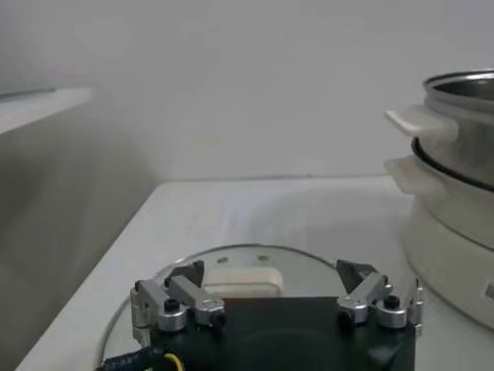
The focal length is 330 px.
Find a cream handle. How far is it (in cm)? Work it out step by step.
Location: (419, 123)
Edge pixels: (387, 117), (458, 126)
Size in the image = sqrt((458 - 387)^2 + (126 - 117)^2) = 72 px
Actual size: about 7.1 cm
Depth = focal length * actual size / size in the image = 330 * 7.1 / 72 = 32.5 cm
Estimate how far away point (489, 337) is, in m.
0.320
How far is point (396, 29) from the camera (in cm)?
56.8
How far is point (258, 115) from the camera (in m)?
0.642
